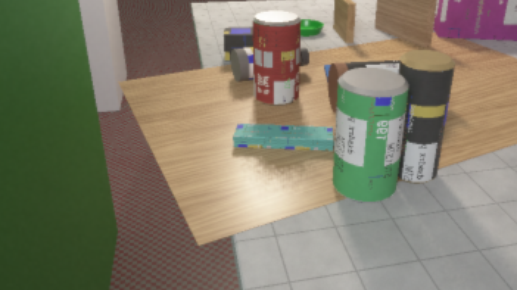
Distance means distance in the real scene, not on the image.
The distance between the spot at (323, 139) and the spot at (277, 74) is 0.135 meters.
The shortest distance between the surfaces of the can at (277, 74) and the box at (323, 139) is 0.081 meters.
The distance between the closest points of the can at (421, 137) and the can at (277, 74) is 0.189 meters.
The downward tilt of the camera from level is 30 degrees.
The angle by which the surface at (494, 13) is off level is 90 degrees.
